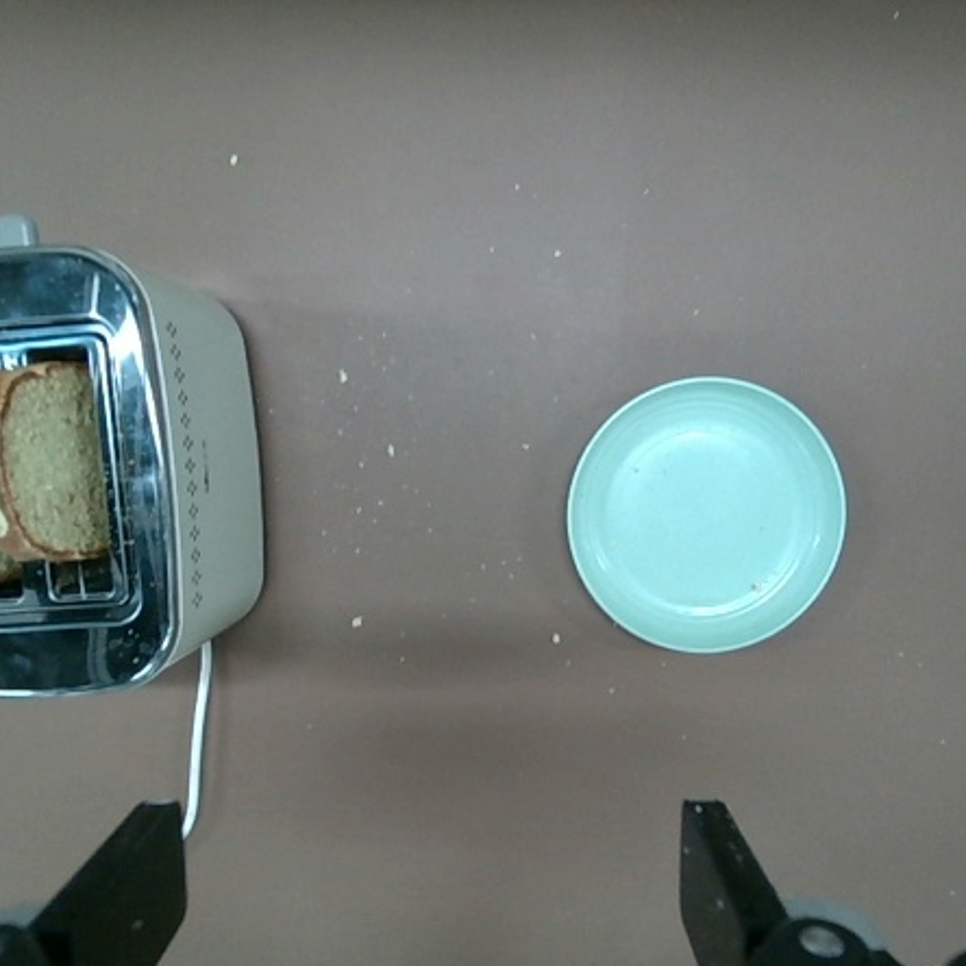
Give me the side offset to the slice at column 38, row 455, measured from the fingertips. Answer in cm. A rough figure will do. Positive means left.
23

Project the fingertip-to-slice at column 38, row 455 vector onto the approach axis: how long is it? Answer in cm. A rough figure will do.
28

To center the gripper's aim on the slice at column 38, row 455, which vertical direction in the camera picture?
up

